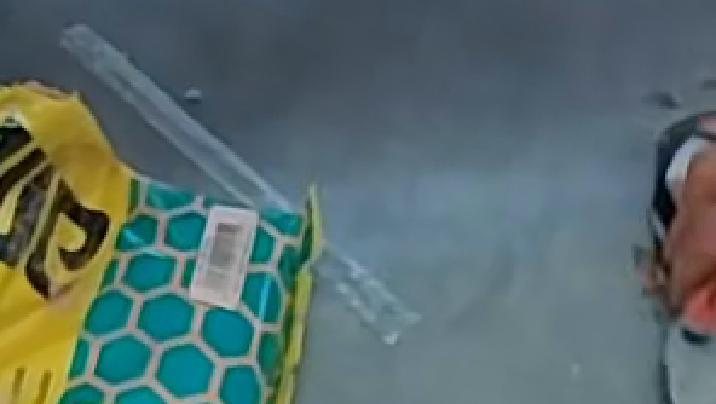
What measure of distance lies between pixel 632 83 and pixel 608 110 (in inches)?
0.79

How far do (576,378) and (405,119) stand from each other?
14.4 cm

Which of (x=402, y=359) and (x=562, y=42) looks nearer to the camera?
(x=402, y=359)

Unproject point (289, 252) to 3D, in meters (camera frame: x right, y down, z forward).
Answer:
(-0.027, 0.020, 0.549)

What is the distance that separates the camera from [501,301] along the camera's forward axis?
59.4cm

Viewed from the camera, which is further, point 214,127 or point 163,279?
point 214,127

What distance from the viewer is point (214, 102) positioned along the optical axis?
0.640m

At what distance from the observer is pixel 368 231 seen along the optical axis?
605mm

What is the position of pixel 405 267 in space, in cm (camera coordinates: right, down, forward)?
(2.0, 2.7, 59.9)

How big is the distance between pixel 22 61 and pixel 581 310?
0.274 meters

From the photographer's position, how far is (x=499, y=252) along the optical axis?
0.607 m

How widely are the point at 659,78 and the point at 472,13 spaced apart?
0.092 metres

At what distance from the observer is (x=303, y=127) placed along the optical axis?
63.8 centimetres

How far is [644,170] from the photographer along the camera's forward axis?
2.092 ft

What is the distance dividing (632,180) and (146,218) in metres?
0.221

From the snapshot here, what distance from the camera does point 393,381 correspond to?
1.859ft

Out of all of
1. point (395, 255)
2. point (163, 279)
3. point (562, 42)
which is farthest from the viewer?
point (562, 42)

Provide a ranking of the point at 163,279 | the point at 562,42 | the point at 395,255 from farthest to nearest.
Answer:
the point at 562,42 → the point at 395,255 → the point at 163,279

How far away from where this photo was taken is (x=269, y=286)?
53.4 centimetres

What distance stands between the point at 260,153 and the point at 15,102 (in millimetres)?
161

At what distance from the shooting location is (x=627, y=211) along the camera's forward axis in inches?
24.50

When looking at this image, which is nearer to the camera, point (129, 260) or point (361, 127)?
point (129, 260)

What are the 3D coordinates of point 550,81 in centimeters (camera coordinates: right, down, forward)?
(8.9, -5.6, 66.6)
